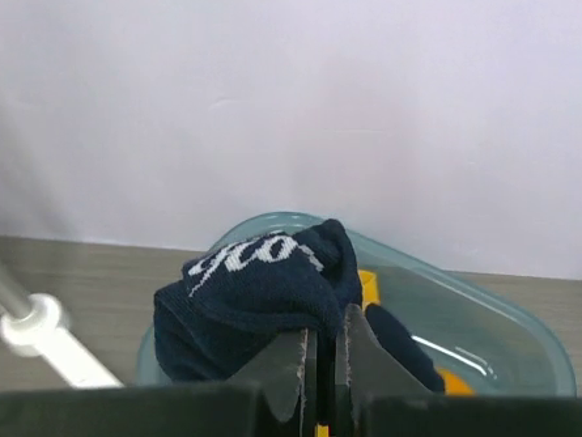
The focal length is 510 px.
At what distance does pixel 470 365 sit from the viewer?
0.502 metres

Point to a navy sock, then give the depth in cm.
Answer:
[254, 287], 12.1 cm

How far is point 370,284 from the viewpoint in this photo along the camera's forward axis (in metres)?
0.508

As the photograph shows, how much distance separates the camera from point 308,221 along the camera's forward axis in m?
0.528

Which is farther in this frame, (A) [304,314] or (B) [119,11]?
(B) [119,11]

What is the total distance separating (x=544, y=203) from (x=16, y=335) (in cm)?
52.9

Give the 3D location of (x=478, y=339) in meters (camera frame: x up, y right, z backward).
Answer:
(-0.123, 0.190, -0.499)

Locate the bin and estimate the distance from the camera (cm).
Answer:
(515, 332), 46.4 cm

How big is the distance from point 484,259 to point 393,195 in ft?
0.495

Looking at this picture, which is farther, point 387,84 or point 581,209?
point 581,209

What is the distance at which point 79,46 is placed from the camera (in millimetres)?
415

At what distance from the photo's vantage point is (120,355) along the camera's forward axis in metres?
0.518

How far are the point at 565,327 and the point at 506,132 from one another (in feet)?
0.825

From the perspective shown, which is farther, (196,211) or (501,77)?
(196,211)

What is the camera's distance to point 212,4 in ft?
1.234

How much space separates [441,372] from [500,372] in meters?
0.061

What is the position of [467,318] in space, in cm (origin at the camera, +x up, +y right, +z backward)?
(-10.0, 17.7, -49.4)

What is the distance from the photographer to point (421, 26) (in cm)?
37.0

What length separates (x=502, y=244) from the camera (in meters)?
0.540
